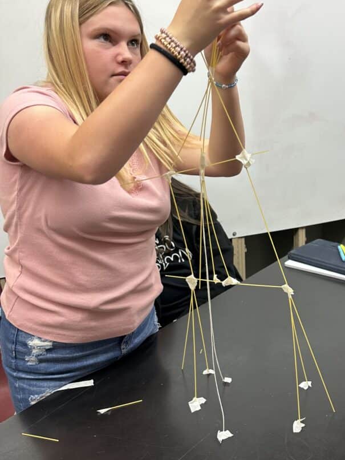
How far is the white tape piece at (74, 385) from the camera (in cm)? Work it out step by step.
Endpoints: (56, 390), (94, 383)
Actual span: about 6.2 cm
Span in the image = sqrt((94 - 56)^2 + (390 - 383)^2) = 39 px
Focal length: about 450 px
Distance = focal length * actual span / span in the image = 450 * 6.2 / 39 = 71.5 cm
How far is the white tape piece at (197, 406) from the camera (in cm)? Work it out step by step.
Endpoints: (188, 402), (205, 402)
Actual span: about 2.6 cm
Span in the image = 205 - 188 = 17 px
Distance = focal length * actual span / span in the image = 450 * 2.6 / 17 = 68.8 cm
